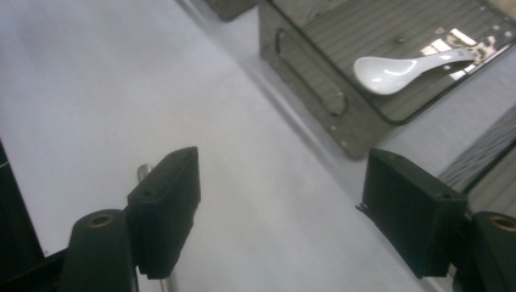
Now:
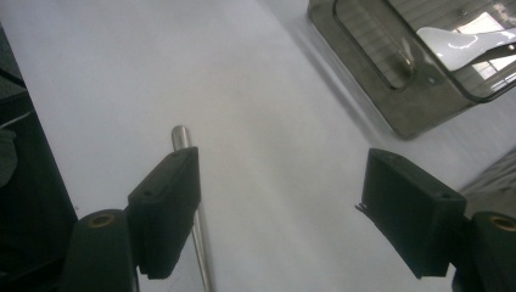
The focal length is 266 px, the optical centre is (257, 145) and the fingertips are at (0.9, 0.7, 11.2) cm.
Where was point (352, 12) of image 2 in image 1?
[293, 52]
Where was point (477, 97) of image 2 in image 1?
[395, 121]
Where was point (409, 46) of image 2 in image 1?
[336, 80]
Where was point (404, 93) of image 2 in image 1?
[344, 118]
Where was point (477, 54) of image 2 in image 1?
[413, 77]
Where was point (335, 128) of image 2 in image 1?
[290, 154]
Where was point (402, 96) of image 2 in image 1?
[344, 121]
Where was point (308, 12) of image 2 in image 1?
[260, 51]
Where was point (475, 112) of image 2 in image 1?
[418, 128]
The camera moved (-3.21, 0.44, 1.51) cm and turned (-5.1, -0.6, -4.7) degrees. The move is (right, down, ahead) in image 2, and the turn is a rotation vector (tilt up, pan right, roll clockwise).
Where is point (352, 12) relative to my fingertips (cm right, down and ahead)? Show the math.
Match in image 1: (293, 52)
Lens distortion: small
With the camera's turn undone = (293, 52) rotated by (5.1, 0.6, 4.7) degrees = (306, 28)
Parallax in x = 306 - 352 = -46 px
Pixels from centre = 306 - 257 = 49 px
Depth = (focal length × move right - pixels from centre × move ahead) / parallax = (266 × (-3.21) - 49 × 1.51) / (-46) = (-853.86 - 73.99) / (-46) = -927.85 / (-46) = 20.2 cm
Right of the camera = (x - centre x) × depth / focal length = (352 - 257) × 20.2 / 266 = 7.2 cm
Down from the camera = (y - centre y) × depth / focal length = (12 - 145) × 20.2 / 266 = -10.1 cm
Offset = (right, down, depth) - fingertips = (7.2, -10.1, 20.2) - (0.9, 0.7, 11.2) = (6.3, -10.8, 9.0) cm
Is that point where the fingertips would close? no
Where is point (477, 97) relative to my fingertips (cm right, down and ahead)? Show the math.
Match in image 1: (395, 121)
Lens distortion: small
With the camera's turn undone = (395, 121) rotated by (5.1, 0.6, 4.7) degrees = (402, 108)
Parallax in x = 402 - 477 = -75 px
Pixels from centre = 402 - 257 = 145 px
Depth = (focal length × move right - pixels from centre × move ahead) / parallax = (266 × (-3.21) - 145 × 1.51) / (-75) = (-853.86 - 218.95) / (-75) = -1072.81 / (-75) = 14.3 cm
Right of the camera ≈ 12.0 cm
Down from the camera ≈ -2.6 cm
Offset = (right, down, depth) - fingertips = (12.0, -2.6, 14.3) - (0.9, 0.7, 11.2) = (11.1, -3.3, 3.1) cm
Is that point where the fingertips would close? no
